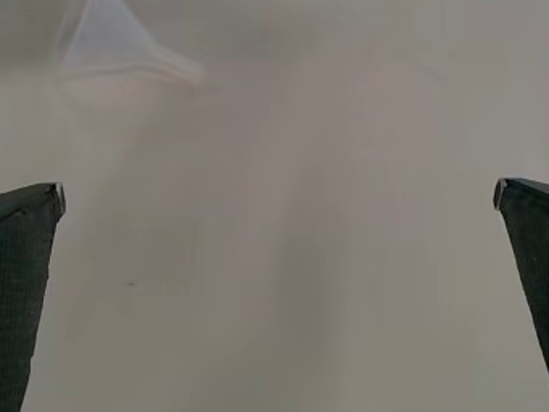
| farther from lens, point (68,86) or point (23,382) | point (68,86) |
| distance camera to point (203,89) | 332mm |
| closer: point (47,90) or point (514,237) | point (514,237) |
